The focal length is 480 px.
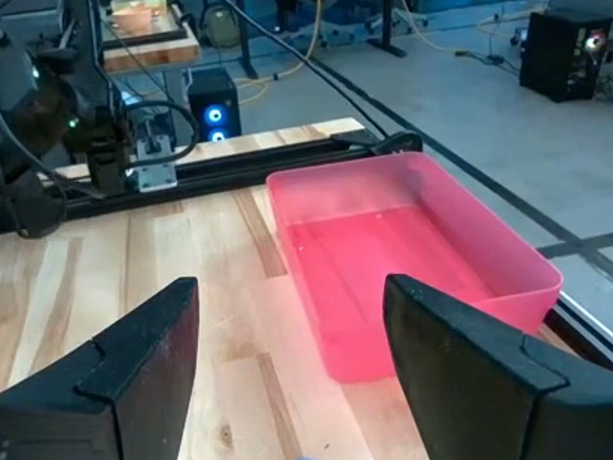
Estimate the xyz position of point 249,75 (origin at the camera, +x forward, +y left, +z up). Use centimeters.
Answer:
(368.8, 44.6, 119.1)

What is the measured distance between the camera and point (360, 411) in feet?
1.223

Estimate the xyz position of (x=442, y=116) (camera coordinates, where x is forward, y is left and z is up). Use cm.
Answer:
(293.5, -79.3, 66.7)

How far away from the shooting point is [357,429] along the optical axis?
359 mm

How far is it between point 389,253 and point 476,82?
3.311m

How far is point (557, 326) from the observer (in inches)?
17.66

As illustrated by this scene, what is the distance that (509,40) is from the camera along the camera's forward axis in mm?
4056

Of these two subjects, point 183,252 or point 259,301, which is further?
point 183,252

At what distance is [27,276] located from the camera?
1.707 ft

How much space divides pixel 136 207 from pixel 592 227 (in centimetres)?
181.1

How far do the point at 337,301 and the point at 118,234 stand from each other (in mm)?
295

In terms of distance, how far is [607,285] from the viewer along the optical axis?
1649 mm

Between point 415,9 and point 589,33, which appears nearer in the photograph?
point 589,33

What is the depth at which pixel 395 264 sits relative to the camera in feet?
1.745

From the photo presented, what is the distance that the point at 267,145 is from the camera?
0.814 meters

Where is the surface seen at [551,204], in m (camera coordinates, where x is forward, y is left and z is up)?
(2.056, -0.983, 0.103)

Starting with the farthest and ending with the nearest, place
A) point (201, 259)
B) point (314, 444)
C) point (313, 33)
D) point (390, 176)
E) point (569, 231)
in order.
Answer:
1. point (313, 33)
2. point (569, 231)
3. point (390, 176)
4. point (201, 259)
5. point (314, 444)

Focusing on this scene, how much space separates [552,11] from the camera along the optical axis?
3130 mm

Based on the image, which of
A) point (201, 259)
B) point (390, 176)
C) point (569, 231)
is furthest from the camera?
point (569, 231)

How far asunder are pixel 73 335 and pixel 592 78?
11.026ft

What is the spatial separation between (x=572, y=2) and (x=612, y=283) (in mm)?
2316

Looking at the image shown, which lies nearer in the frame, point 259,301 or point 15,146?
point 15,146

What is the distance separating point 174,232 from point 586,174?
2203 millimetres
